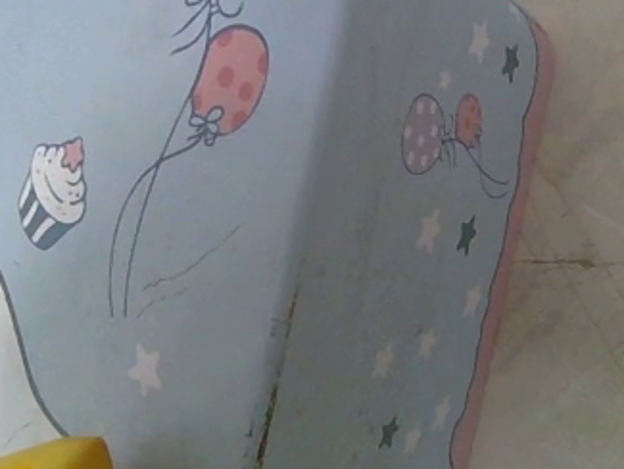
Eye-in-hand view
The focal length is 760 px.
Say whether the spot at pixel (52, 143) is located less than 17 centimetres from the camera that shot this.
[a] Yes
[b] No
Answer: [a]
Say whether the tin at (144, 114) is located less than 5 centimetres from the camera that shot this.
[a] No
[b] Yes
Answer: [a]
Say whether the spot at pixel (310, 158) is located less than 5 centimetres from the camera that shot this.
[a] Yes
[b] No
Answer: [b]
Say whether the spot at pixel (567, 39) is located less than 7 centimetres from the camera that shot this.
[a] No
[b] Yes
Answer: [a]
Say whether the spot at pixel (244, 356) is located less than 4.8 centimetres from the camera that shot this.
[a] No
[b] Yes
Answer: [a]
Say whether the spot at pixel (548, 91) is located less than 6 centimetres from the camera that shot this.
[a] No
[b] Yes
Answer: [a]
